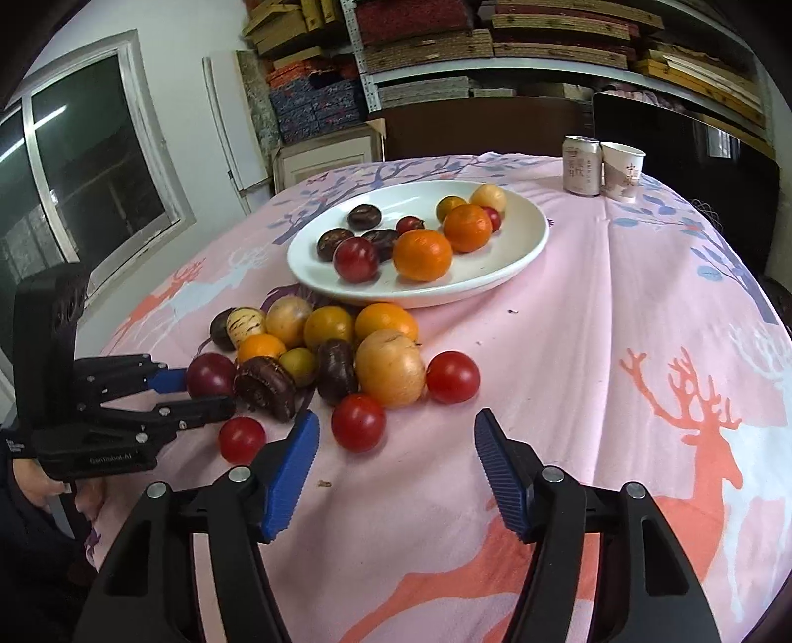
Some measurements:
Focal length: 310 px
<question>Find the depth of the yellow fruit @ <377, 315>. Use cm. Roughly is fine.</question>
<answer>19 cm</answer>
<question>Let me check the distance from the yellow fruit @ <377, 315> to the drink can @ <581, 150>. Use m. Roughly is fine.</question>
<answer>0.40 m</answer>
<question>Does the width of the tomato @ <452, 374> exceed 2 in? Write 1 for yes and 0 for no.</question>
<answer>0</answer>
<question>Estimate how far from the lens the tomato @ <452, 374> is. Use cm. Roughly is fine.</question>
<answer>16 cm</answer>
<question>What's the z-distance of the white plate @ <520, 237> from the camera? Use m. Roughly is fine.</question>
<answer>0.26 m</answer>
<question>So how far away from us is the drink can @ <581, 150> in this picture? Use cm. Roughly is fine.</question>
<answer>32 cm</answer>
